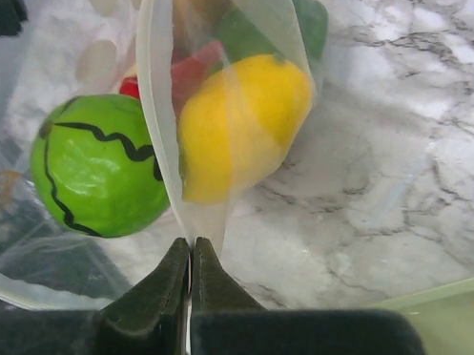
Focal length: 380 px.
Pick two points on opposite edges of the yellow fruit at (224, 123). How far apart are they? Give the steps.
Physical size ≈ 6.3 cm
Edges: (186, 103), (284, 156)
Size in the image = √((284 − 186)² + (156 − 103)²) = 111 px
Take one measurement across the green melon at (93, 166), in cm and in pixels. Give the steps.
Physical size ≈ 7.1 cm
Edges: (73, 98), (114, 236)
Size in the image = √((114 − 73)² + (236 − 98)²) = 144 px
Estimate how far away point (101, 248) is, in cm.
41.8
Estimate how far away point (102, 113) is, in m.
0.175
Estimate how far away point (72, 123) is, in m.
0.171
